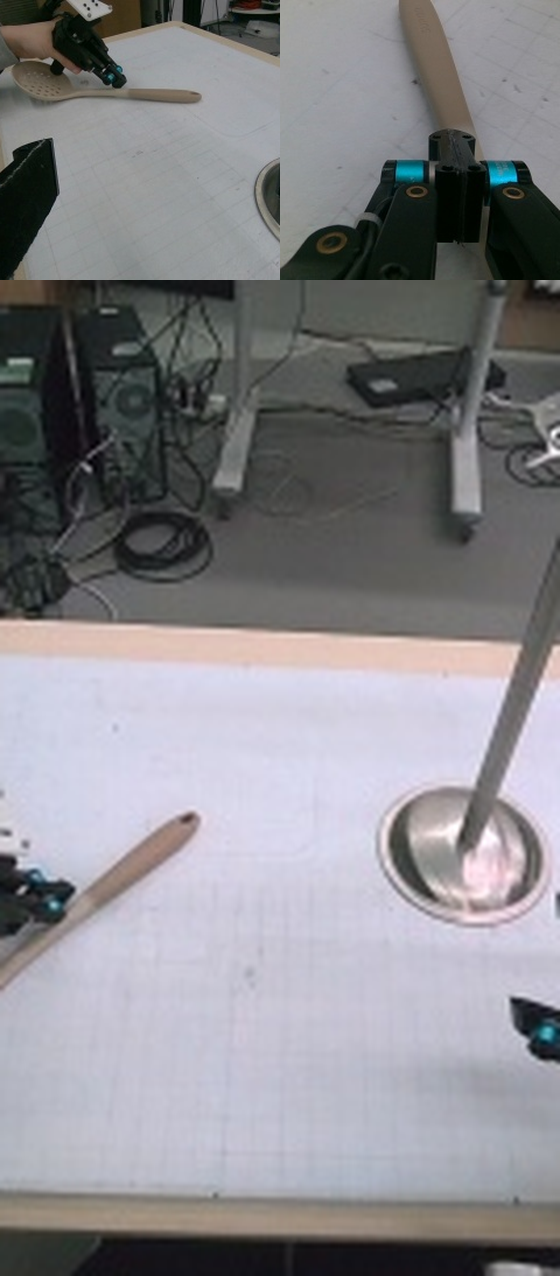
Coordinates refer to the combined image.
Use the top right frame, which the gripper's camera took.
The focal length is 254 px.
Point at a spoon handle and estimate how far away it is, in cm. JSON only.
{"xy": [438, 64], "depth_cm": 14.3}
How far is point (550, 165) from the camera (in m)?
0.126
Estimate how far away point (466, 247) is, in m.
0.106
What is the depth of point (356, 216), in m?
0.118
